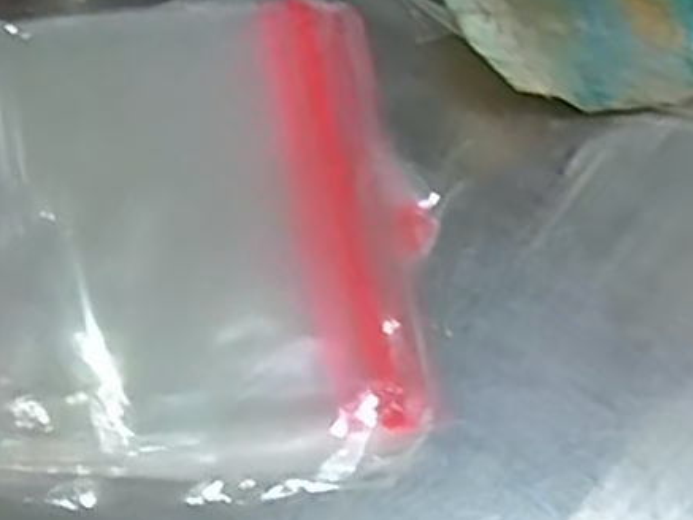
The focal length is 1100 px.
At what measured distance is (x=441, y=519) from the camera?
618 mm

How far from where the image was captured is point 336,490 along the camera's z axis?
61.5cm

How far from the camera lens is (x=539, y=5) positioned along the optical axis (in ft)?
2.594

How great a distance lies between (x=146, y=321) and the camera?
2.047 feet

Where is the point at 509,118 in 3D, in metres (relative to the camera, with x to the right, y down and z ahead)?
(0.102, -0.092, 0.762)

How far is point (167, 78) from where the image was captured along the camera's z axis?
2.278 ft

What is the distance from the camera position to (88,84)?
68.4cm

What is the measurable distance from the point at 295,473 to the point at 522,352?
6.08 inches

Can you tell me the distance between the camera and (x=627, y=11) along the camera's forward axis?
803 mm

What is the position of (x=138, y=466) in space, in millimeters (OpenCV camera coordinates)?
(-114, 114, 593)

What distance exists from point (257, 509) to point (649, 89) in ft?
1.250

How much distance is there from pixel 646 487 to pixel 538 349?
9.4 cm

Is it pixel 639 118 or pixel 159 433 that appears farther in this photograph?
pixel 639 118

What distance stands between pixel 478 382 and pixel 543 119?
197mm

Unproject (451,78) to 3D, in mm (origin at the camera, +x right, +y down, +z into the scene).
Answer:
(65, -119, 762)

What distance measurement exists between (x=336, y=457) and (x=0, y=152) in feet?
0.880

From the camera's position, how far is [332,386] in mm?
628

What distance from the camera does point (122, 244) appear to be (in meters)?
0.641

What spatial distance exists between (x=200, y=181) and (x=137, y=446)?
6.69 inches
